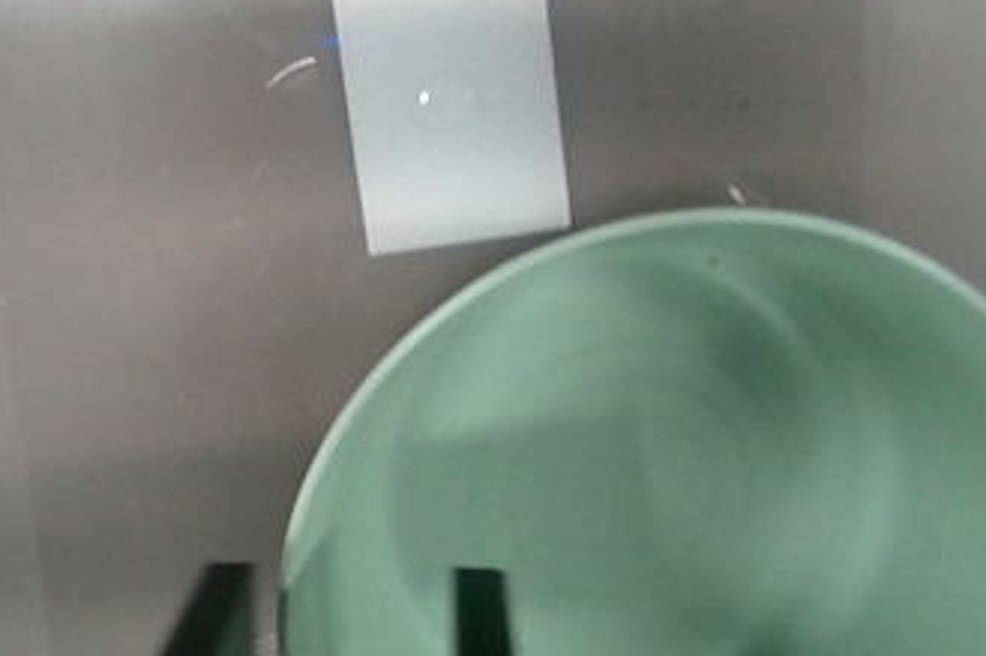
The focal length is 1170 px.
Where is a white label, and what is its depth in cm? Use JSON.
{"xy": [460, 100], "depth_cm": 19.6}
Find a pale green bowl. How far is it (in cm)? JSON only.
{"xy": [744, 528], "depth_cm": 21.4}
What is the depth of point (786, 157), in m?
0.20
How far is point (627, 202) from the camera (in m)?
0.20
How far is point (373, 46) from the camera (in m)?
0.19
